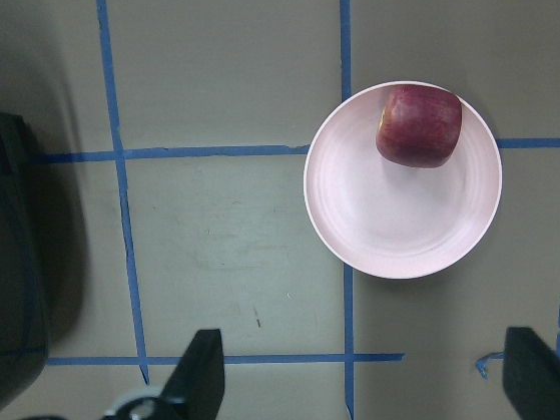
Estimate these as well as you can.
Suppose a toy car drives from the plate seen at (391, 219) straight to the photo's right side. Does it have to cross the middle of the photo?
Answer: no
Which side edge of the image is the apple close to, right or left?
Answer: right
